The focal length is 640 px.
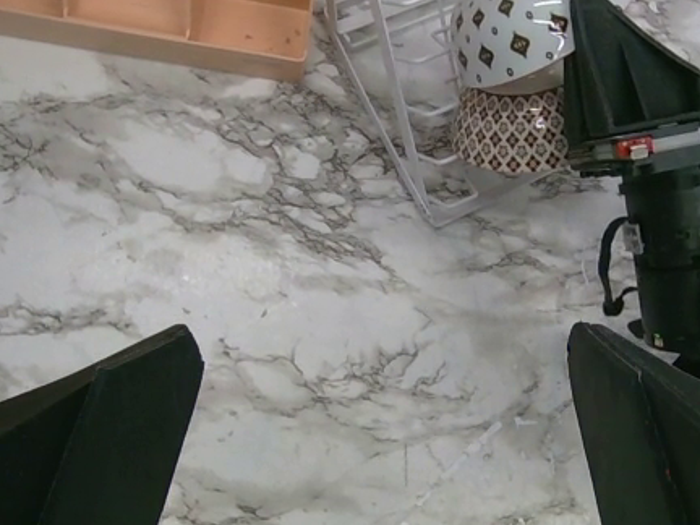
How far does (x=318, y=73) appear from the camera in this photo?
0.51m

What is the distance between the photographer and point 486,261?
509 mm

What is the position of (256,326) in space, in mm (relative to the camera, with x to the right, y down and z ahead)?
(-68, 47, 481)

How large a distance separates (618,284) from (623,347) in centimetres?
44.0

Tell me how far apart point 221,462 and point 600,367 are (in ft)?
1.29

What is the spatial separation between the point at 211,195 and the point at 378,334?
16.4 centimetres

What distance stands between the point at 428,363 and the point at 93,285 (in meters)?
0.25

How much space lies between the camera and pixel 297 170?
19.60 inches

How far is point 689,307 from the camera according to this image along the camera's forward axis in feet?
1.07

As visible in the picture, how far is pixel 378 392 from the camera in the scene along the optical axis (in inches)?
19.15

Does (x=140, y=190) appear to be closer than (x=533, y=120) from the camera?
No

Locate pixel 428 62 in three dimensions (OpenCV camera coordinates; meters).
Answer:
(0.066, -0.166, 0.522)

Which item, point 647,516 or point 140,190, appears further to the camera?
point 140,190

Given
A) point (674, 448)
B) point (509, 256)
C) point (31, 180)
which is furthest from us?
point (509, 256)

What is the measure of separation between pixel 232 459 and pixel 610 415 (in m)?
0.39

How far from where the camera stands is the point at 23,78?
48.0 cm

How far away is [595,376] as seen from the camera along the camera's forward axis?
12.5 centimetres

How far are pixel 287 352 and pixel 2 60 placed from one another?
0.964 feet

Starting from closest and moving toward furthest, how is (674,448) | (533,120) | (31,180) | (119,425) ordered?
(674,448), (119,425), (533,120), (31,180)

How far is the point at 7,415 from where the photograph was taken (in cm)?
9.6

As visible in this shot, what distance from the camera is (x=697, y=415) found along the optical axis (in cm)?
8.4

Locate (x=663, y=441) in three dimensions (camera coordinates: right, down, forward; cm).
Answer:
(4.7, 2.7, 9.0)

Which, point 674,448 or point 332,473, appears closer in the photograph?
point 674,448
